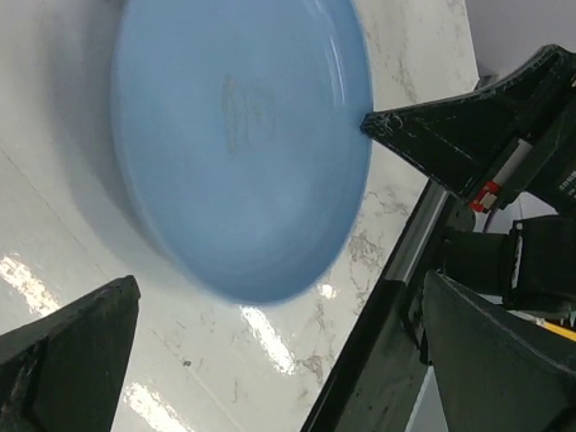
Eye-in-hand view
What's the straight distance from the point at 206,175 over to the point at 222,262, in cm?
4.4 centimeters
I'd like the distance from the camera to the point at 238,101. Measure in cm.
25.3 centimeters
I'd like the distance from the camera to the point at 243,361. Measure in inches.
11.3 inches
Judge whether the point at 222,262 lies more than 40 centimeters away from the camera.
no
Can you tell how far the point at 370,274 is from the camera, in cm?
40.9 centimeters
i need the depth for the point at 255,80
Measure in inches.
10.2 inches
